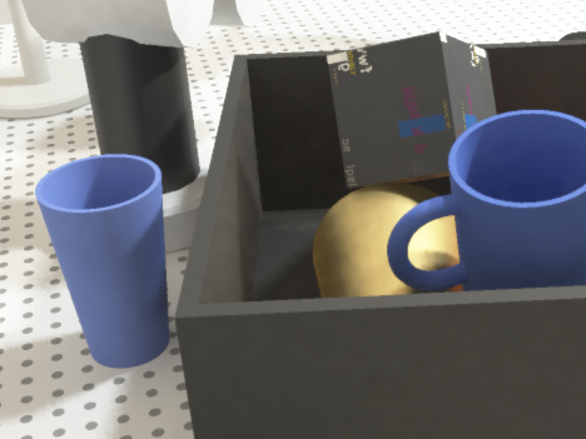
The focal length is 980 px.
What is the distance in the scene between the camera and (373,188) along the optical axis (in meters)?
0.542

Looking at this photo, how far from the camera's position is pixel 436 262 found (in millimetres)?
496

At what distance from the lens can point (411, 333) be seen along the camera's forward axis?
40.3cm

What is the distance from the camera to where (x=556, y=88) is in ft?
2.153

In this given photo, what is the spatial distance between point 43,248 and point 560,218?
1.314 feet

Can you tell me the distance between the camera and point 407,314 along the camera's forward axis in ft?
1.308

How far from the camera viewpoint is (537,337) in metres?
0.403

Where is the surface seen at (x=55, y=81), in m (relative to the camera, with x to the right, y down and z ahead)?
(-0.220, -0.128, 0.930)

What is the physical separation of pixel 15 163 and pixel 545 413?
0.533 metres

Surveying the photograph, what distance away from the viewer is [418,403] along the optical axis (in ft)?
1.386

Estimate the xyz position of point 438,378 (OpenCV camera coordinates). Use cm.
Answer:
(6.2, 6.8, 41.5)

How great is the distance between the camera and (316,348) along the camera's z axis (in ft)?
1.341
